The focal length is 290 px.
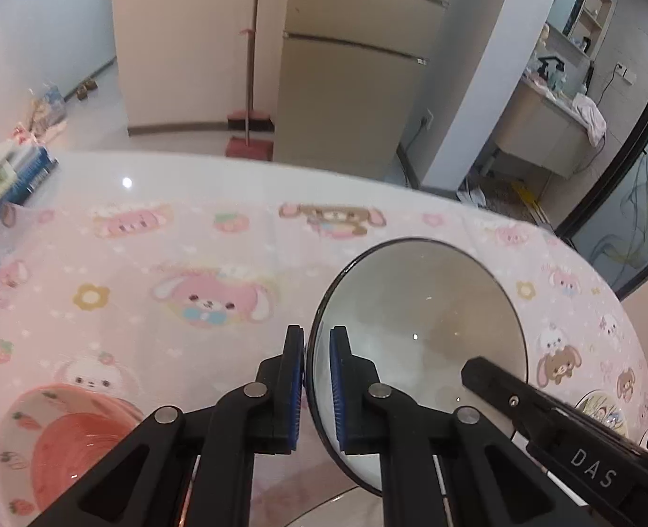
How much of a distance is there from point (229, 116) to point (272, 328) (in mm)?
1374

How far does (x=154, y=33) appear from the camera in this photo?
0.880 m

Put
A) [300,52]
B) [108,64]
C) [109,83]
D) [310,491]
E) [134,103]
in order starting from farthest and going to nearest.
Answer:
[108,64] → [109,83] → [134,103] → [300,52] → [310,491]

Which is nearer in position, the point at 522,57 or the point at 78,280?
the point at 78,280

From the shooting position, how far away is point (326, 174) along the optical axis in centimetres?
29.1

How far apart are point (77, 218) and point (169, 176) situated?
10.6 centimetres

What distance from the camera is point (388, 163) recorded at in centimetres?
120.1

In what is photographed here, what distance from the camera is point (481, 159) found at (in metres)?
1.722

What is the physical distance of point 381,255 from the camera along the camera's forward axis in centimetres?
13.4

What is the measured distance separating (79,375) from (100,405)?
0.029 m

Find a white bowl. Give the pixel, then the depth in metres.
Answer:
(423, 322), 0.153 metres

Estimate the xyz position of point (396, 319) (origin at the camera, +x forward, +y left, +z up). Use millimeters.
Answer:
(148, -38, -29)

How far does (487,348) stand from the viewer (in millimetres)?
134

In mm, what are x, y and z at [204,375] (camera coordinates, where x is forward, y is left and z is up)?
(161, 74, -71)

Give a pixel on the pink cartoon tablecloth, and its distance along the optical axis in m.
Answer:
[173, 251], 0.206 m

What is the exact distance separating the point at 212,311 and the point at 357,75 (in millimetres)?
974

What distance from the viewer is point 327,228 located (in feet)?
0.814

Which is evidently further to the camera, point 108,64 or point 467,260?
point 108,64

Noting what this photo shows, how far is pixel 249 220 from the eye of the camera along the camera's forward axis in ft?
0.780
